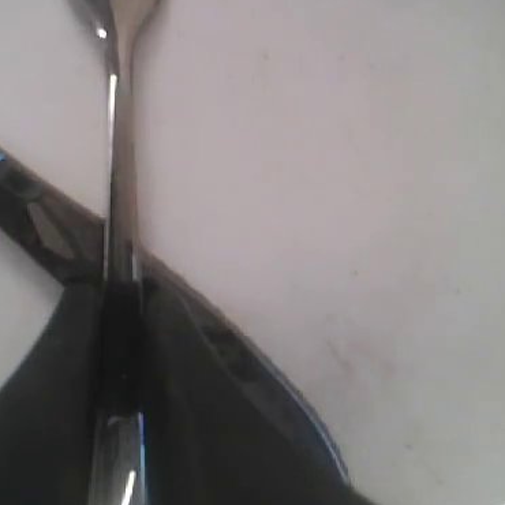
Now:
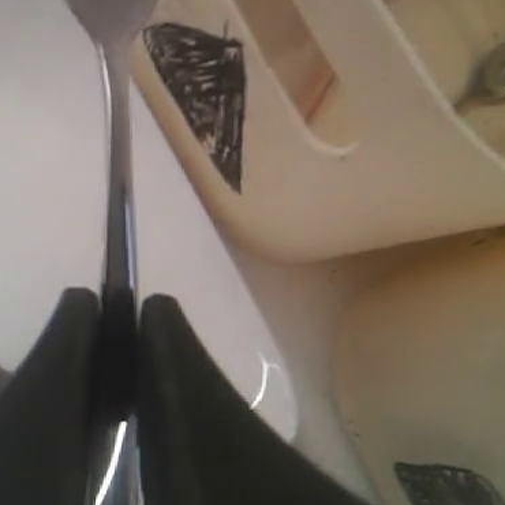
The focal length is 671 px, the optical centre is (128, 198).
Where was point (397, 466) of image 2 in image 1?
out of view
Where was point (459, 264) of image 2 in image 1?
out of view
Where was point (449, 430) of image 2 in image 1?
out of view
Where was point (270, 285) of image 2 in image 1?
out of view
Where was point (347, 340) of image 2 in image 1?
out of view
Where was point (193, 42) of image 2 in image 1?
out of view
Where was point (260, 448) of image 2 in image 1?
on the gripper
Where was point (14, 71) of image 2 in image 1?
out of view
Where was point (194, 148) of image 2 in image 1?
out of view
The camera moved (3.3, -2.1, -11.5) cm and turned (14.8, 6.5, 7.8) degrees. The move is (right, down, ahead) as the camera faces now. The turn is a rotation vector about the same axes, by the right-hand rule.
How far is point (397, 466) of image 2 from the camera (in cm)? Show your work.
In image 1: out of view, so can't triangulate
Depth by eye ≈ 25.4 cm
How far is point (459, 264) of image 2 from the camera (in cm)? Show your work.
In image 1: out of view, so can't triangulate
Depth by eye ≈ 24.4 cm
